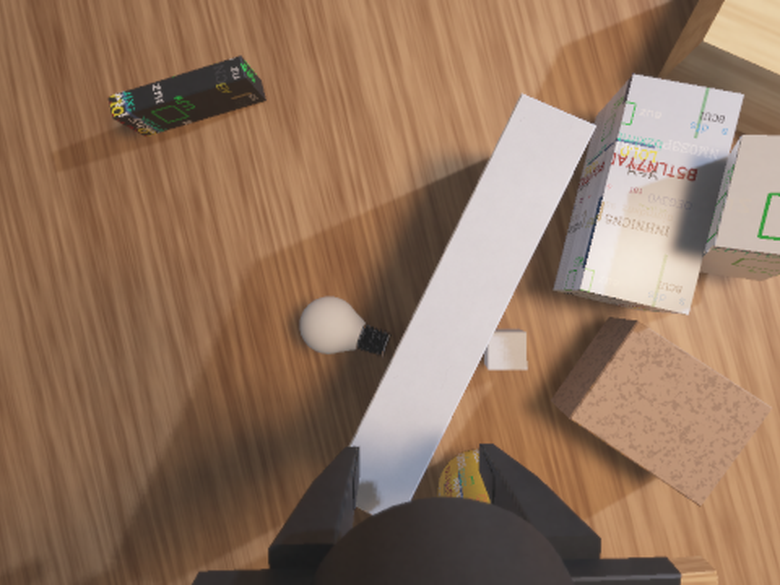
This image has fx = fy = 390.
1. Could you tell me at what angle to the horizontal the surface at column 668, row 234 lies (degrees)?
0°
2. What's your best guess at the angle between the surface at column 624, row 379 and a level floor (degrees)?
0°
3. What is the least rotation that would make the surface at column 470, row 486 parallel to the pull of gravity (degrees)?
0°
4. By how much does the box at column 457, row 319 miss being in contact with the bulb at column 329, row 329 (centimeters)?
0.7cm
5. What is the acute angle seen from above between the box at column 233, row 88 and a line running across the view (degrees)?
14°
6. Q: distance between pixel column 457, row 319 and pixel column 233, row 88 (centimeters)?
19.8cm
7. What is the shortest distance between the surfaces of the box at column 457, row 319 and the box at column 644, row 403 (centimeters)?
6.2cm
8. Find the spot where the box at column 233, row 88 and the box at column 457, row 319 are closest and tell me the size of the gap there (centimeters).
15.2cm
